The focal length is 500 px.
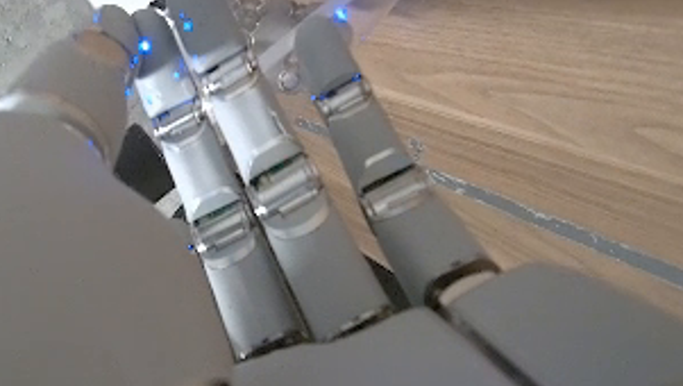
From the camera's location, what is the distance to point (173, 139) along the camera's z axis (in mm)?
113

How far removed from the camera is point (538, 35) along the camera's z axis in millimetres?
270

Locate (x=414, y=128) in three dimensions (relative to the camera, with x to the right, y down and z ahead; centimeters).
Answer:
(4.6, -4.2, 39.9)

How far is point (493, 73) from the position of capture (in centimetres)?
30.6

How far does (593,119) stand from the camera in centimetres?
28.9

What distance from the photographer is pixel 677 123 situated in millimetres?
262

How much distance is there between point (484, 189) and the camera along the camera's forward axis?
15.86 inches

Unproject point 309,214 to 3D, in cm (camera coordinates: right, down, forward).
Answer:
(-0.8, 0.4, 10.9)

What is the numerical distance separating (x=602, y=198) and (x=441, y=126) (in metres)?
0.099

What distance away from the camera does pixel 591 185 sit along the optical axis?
1.068 feet

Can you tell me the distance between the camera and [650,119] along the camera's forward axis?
0.269 metres

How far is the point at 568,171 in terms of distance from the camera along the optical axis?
1.080 ft

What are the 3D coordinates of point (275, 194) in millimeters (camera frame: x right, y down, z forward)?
(-15, 0, 109)

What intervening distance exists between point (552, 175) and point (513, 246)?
10.6 centimetres

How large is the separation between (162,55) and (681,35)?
20.1 centimetres
